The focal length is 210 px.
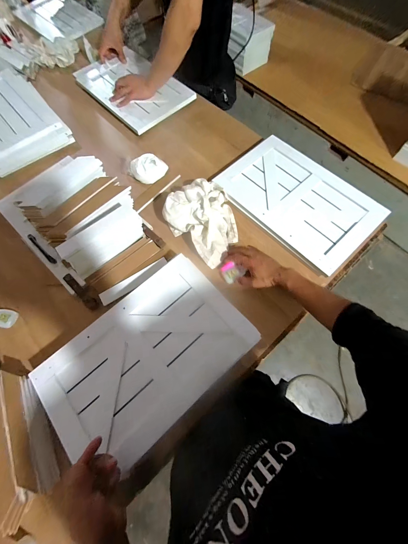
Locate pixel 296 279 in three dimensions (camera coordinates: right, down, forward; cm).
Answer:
(19.1, 1.6, 42.9)

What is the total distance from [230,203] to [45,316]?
0.571m

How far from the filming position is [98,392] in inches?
16.64

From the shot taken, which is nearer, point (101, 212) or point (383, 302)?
point (101, 212)

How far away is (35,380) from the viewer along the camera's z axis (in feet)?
1.407

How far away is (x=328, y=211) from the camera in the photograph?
58.0 centimetres

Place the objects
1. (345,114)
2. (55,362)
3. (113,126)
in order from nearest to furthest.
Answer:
(55,362) → (113,126) → (345,114)

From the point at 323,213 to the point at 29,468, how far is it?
85.1 centimetres

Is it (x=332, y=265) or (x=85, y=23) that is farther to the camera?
(x=85, y=23)

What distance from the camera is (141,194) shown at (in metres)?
0.657

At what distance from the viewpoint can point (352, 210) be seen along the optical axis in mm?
572

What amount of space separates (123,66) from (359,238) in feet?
3.570

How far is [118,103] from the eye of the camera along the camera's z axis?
77.0 cm

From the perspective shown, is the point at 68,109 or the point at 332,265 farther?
the point at 68,109

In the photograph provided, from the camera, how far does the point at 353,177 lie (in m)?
1.443

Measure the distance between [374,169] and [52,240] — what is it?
1785mm

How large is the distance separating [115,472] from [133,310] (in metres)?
0.273

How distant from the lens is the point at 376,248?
61.22 inches

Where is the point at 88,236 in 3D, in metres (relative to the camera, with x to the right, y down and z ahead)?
(-0.278, -0.087, 0.504)

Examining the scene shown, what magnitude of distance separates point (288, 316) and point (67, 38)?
1.466m

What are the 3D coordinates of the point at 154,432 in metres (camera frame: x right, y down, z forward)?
(-0.093, 0.302, 0.393)

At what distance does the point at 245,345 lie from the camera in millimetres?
459

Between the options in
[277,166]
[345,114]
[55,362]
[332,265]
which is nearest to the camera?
[55,362]
